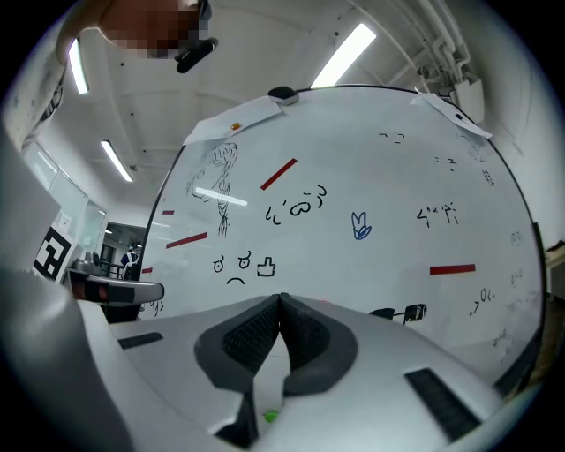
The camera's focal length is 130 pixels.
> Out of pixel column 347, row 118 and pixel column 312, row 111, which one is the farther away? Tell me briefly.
Pixel column 312, row 111 is deeper.
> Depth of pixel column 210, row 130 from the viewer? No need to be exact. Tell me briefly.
Pixel column 210, row 130 sits about 36 cm away.
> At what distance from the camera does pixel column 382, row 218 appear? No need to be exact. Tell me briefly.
Pixel column 382, row 218 sits about 15 cm away.
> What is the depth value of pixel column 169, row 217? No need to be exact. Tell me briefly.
I'd estimate 27 cm.
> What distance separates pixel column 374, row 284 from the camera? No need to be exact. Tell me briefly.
I'd estimate 13 cm.
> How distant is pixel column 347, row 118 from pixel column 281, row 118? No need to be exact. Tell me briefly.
Looks like 16 cm.
